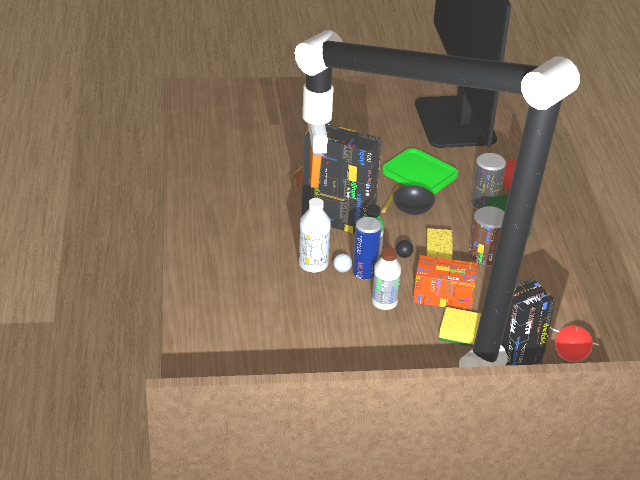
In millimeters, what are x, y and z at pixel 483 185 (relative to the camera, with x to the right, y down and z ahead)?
(366, -122, 2839)

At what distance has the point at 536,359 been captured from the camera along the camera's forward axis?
2420 millimetres

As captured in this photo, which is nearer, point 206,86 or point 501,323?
point 501,323

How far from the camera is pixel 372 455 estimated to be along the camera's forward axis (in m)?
2.16

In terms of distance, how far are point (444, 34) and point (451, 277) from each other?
863 millimetres

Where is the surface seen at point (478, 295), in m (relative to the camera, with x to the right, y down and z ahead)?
(0.332, 0.116, 2.655)

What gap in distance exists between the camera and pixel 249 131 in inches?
122.27

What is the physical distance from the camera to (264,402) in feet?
6.75

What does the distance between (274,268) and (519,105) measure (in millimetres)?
2096

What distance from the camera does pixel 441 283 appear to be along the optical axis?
8.476 feet

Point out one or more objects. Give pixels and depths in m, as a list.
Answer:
- ball [342,263]: 2.671 m

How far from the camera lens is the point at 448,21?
3.16 metres

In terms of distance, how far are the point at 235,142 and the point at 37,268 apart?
3.225 feet

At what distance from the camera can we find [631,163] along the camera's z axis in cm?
429.2

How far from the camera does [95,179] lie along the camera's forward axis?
4108 mm

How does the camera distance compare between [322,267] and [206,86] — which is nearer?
[322,267]

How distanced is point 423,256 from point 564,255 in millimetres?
348

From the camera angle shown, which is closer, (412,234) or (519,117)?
(412,234)
